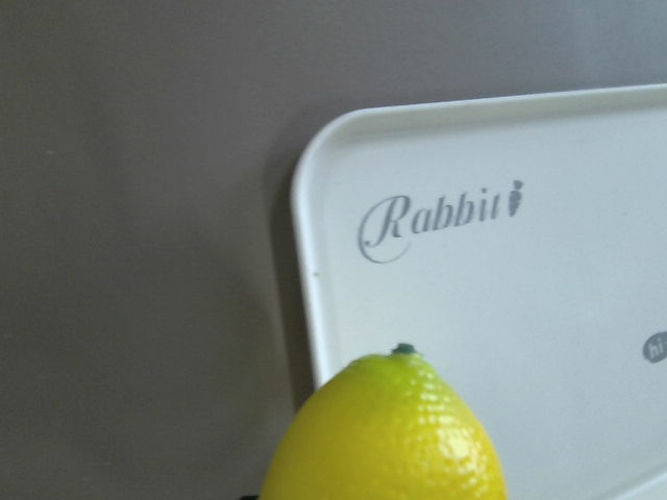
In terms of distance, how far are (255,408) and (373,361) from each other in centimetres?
8.6

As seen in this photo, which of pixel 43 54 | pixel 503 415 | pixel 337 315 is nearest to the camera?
pixel 43 54

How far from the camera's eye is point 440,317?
218mm

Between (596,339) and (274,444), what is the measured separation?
0.576ft

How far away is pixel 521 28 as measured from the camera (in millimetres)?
230

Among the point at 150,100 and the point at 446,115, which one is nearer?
the point at 150,100

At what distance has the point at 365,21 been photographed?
0.201 m

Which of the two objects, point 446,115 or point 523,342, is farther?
point 523,342

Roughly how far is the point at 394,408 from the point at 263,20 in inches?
5.98

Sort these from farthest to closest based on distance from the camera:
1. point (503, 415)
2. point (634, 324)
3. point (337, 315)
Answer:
point (634, 324) → point (503, 415) → point (337, 315)

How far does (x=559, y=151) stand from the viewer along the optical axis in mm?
241

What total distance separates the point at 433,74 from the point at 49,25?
14.8 cm

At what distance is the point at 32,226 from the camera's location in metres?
0.161

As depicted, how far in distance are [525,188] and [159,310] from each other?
174 mm

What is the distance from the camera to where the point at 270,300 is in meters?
0.191

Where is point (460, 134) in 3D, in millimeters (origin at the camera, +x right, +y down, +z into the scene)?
(57, -53, 219)

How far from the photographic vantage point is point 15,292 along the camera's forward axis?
0.525 feet

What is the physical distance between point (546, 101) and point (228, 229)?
0.161 m

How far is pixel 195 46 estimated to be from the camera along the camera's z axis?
177mm

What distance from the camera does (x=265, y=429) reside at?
192 mm

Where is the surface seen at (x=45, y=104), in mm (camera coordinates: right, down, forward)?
(-96, -49, 161)

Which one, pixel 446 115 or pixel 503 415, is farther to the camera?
pixel 503 415

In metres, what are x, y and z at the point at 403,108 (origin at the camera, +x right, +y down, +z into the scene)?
(0.029, -0.059, 0.199)
